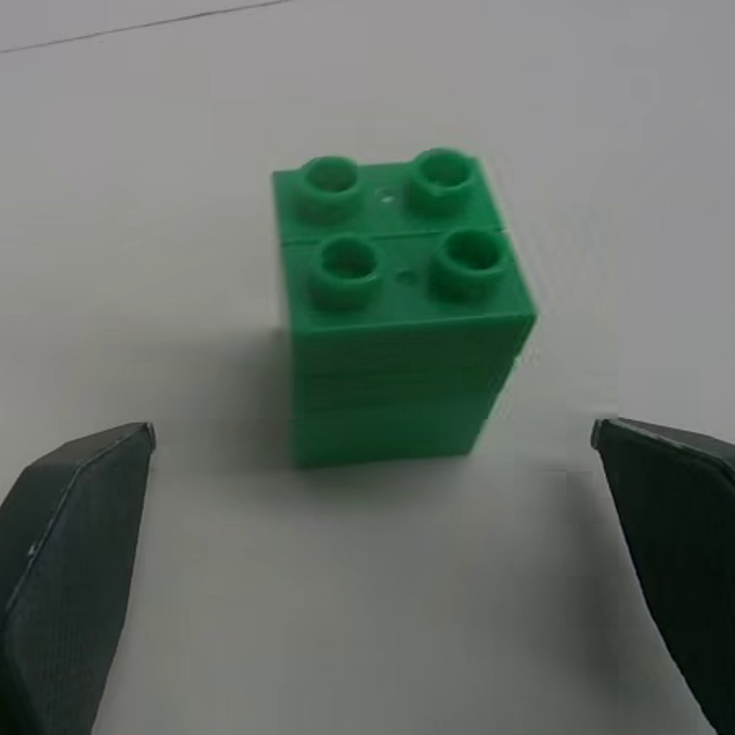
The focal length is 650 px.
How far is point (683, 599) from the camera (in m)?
0.076
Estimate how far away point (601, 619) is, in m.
0.096
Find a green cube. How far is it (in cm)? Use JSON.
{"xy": [401, 311], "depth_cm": 8.5}
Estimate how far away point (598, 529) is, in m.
0.104
